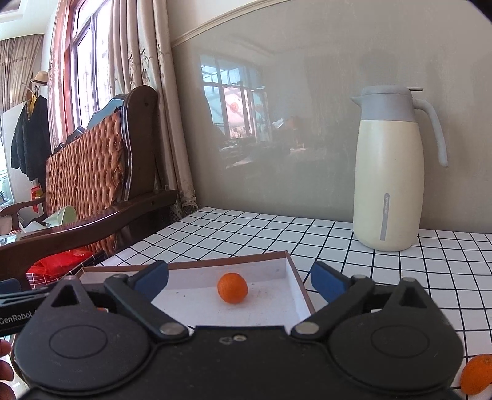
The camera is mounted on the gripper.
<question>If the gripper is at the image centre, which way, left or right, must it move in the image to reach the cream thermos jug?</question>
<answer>right</answer>
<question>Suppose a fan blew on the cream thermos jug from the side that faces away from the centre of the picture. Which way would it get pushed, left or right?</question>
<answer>left</answer>
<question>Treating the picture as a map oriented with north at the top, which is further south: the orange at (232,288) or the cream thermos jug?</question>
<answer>the orange</answer>
